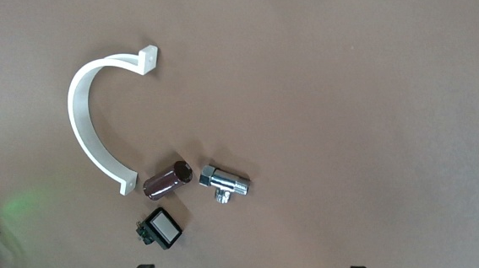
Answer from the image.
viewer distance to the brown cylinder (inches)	15.3
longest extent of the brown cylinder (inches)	2.6
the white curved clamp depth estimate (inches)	13.2
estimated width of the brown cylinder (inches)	1.1
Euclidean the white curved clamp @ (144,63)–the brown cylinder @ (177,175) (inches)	5.2
